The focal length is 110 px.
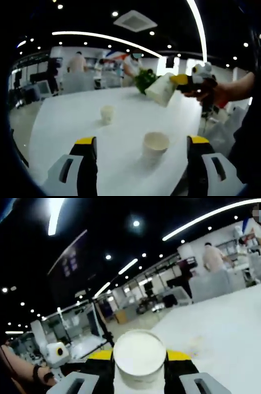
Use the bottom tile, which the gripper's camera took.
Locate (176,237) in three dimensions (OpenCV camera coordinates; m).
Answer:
(1.949, -2.626, 3.883)

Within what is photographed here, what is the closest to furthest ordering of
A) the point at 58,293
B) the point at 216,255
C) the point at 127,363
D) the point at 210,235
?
the point at 127,363 < the point at 58,293 < the point at 216,255 < the point at 210,235

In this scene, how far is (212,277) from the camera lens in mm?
823

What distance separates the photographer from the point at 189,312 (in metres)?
0.842

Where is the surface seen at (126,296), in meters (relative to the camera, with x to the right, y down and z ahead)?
(-0.217, 0.042, 6.194)

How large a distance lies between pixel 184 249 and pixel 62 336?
334.20 inches

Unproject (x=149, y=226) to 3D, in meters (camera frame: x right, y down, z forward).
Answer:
(0.562, -2.307, 2.912)

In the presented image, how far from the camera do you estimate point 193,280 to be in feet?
3.295

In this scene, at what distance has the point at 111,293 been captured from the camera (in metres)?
6.065

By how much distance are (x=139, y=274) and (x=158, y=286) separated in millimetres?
1309

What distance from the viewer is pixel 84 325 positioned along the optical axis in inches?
237.15

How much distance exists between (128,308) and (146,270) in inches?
97.95

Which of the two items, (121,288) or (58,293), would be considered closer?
(58,293)

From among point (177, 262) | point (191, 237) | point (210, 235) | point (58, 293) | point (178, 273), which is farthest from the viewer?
point (178, 273)

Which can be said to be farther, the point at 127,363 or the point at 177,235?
the point at 177,235

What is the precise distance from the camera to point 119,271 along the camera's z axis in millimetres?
5358

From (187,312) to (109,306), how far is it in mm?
5402

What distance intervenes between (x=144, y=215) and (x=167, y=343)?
3.166 m

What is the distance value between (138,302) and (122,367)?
6.076 metres

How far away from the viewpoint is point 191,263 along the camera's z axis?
2.575m

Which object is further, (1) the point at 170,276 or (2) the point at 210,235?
(1) the point at 170,276

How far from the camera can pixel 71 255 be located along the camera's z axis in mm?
636

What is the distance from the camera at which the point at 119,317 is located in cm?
567.0
